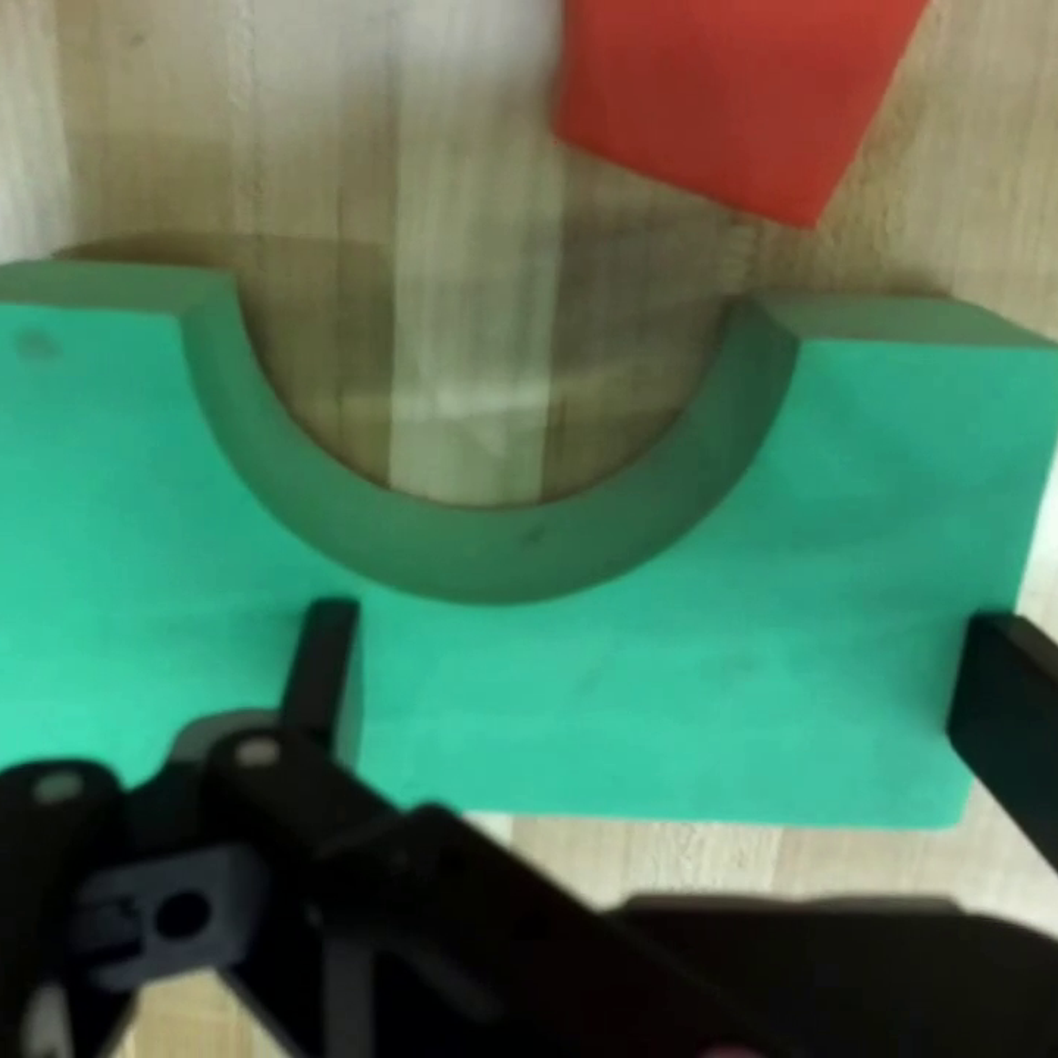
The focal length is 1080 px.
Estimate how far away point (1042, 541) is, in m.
0.18
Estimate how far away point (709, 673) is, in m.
0.16
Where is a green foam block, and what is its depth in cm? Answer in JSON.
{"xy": [661, 648], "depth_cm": 15.9}
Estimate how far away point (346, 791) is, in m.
0.11
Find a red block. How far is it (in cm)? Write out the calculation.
Location: (720, 90)
Opposite edges: (557, 113), (873, 113)
Apparent size = 873 - 557 = 316 px
True size: about 3.8 cm
Distance from the camera = focal length * true size / apparent size = 1080 * 3.8 / 316 = 13.0 cm
